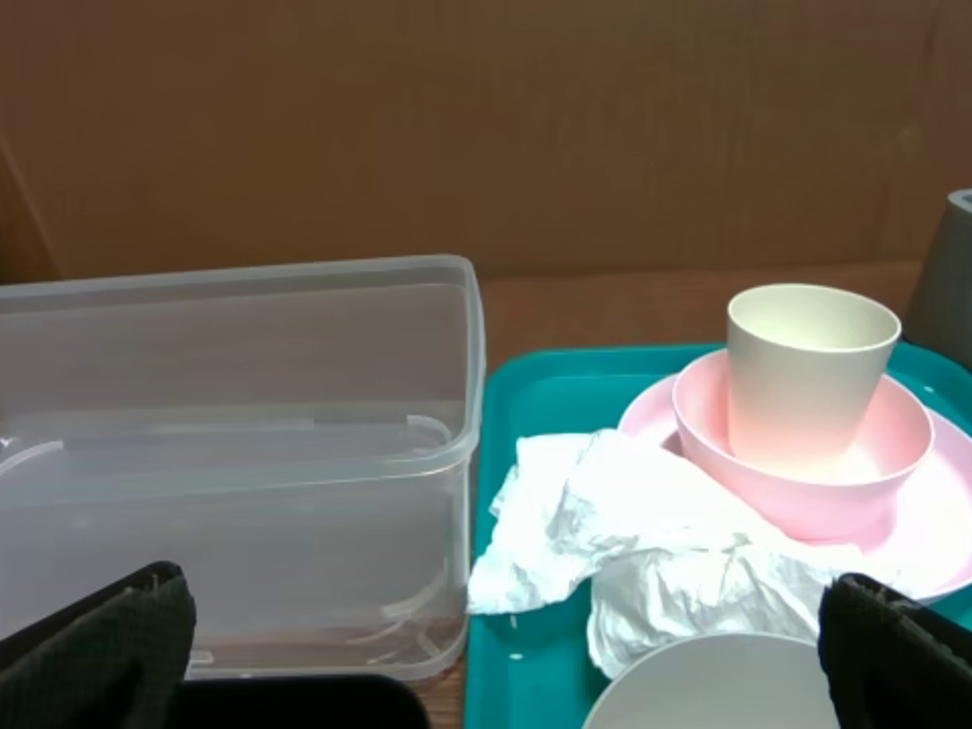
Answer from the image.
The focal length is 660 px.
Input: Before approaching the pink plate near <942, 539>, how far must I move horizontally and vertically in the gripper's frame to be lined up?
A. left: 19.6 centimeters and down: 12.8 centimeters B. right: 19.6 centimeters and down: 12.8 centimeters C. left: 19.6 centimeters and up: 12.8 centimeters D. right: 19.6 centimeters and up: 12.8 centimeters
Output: B
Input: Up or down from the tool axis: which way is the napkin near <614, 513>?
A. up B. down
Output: B
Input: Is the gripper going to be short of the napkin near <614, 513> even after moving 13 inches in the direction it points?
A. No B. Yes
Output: A
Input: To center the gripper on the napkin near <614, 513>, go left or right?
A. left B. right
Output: B
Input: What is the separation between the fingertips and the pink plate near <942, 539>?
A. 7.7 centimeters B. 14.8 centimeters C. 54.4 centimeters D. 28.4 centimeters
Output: D
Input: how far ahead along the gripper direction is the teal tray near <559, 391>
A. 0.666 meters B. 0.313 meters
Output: B
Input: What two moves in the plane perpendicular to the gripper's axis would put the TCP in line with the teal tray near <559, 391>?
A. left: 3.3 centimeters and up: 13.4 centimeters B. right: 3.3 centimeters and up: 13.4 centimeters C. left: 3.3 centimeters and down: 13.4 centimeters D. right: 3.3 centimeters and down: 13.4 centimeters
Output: D
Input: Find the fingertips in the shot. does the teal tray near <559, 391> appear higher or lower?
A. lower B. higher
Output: B
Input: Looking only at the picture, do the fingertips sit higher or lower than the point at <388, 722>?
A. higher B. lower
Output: A
